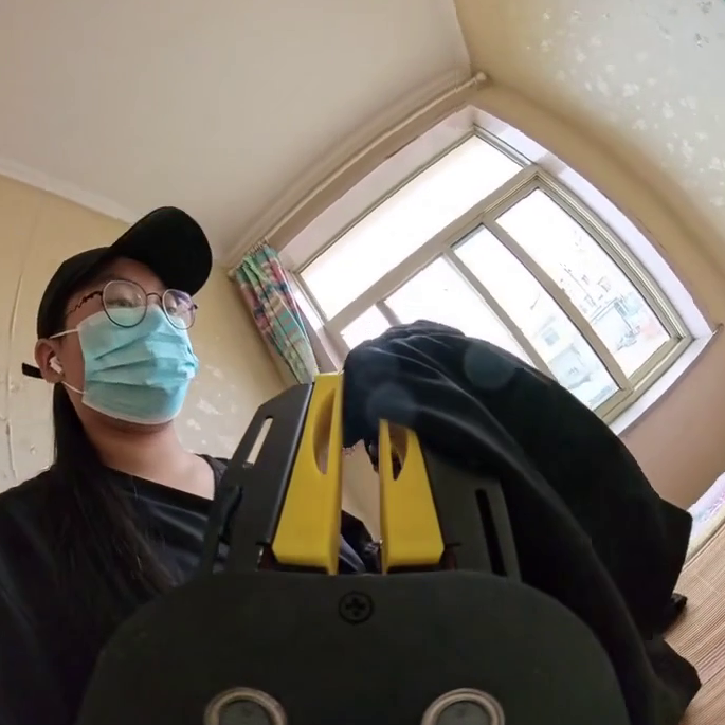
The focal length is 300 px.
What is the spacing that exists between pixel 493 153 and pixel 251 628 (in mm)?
2363

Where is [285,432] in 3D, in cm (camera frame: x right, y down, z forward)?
(-2.3, 2.1, 8.7)

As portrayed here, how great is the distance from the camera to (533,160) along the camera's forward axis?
1481 millimetres

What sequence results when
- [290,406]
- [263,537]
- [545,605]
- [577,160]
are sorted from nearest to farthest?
[545,605]
[263,537]
[290,406]
[577,160]

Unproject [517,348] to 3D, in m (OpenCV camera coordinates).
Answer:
(0.850, -0.083, 1.516)

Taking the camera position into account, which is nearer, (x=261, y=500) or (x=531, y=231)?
(x=261, y=500)

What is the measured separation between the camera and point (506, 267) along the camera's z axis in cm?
157.6

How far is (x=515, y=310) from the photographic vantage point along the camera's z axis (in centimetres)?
152.7

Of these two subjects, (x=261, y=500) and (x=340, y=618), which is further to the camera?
(x=261, y=500)

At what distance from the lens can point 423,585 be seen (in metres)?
0.04

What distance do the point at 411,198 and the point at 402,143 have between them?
38.7 centimetres

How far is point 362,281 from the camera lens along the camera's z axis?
78.24 inches

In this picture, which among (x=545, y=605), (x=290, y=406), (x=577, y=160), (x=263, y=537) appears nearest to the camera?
(x=545, y=605)

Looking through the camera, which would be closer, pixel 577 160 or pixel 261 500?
pixel 261 500

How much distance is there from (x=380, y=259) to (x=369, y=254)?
3.73 inches

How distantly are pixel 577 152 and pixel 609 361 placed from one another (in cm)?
119.8

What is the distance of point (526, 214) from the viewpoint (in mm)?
1543

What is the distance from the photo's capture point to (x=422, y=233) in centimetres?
182.0

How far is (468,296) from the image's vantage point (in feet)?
5.47

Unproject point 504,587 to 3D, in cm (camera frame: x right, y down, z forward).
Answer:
(2.7, 4.2, 4.3)

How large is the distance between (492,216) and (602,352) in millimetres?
1022

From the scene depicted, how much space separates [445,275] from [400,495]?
1838mm

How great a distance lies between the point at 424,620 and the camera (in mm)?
39
